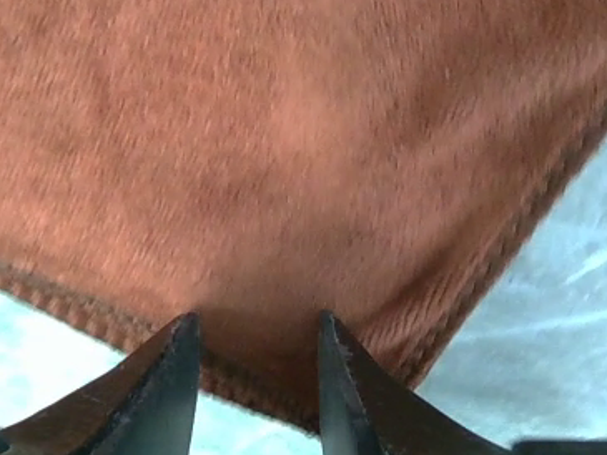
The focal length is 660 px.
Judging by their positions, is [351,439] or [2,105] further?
[2,105]

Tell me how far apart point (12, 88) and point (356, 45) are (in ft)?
0.219

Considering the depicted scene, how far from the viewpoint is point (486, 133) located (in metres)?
0.125

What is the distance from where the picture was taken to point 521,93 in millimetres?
121

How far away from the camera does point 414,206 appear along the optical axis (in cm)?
13.4

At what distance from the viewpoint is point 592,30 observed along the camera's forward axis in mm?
114

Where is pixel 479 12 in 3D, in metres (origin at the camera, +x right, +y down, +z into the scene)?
(0.030, -0.037, 0.114)

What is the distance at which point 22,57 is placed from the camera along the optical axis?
0.401 feet

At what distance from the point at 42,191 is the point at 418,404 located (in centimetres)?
9.2

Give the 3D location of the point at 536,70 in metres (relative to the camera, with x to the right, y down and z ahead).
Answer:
(0.041, -0.028, 0.118)

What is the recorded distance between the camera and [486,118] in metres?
0.124

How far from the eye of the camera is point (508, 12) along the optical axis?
0.374 ft

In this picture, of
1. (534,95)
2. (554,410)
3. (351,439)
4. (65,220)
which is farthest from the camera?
(554,410)

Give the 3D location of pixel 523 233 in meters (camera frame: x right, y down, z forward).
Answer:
(0.044, 0.001, 0.134)

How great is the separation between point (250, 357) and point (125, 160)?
0.057m

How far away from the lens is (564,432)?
0.558 feet

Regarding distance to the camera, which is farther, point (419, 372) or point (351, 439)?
point (419, 372)

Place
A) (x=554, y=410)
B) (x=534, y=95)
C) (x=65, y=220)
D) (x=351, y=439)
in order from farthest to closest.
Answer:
(x=554, y=410) > (x=65, y=220) > (x=534, y=95) > (x=351, y=439)

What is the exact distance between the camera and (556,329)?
0.152 meters

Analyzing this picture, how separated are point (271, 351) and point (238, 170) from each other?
0.048 metres

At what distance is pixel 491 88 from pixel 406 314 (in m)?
0.053

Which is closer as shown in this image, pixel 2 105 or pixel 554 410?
pixel 2 105
